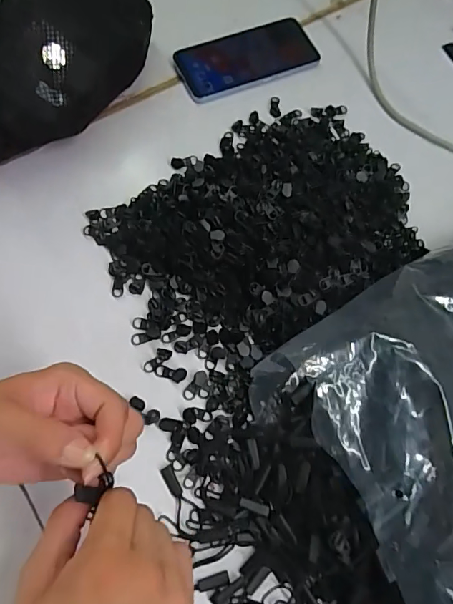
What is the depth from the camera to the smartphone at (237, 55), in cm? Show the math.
Opposite edges: (180, 80), (310, 39)
True span across the view ≈ 15.7 cm
Apparent span = √((310 - 180)² + (80 - 39)²) = 136 px
Focal length ≈ 440 px
Distance from the camera = focal length × true span / apparent span = 440 × 15.7 / 136 = 50.8 cm
